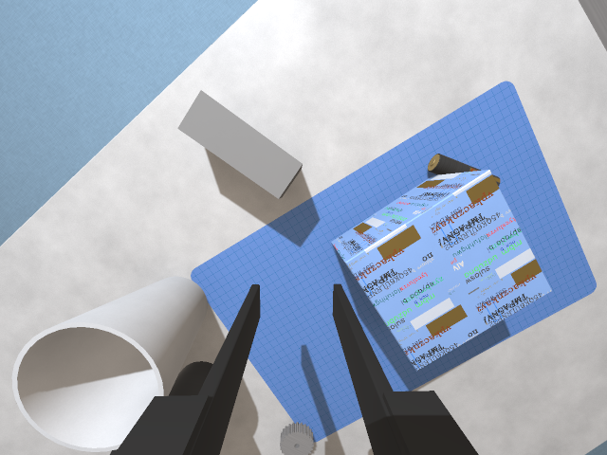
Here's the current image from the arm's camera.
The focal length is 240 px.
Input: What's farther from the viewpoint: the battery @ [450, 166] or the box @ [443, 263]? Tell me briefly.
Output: That's the battery.
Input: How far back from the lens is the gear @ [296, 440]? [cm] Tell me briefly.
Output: 27.6cm or so.
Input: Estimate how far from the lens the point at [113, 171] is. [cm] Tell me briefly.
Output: That's 23.6cm.
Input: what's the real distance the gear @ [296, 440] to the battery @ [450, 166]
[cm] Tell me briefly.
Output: Best guess: 34.0cm.
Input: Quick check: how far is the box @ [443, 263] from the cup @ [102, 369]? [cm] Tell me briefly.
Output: I get 28.3cm.
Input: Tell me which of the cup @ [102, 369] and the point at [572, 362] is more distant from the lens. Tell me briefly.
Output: The point at [572, 362] is more distant.
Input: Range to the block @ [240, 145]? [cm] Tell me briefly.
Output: Maybe 18.9cm.
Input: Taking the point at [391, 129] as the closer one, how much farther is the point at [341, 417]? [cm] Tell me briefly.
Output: Approximately 4.9cm.
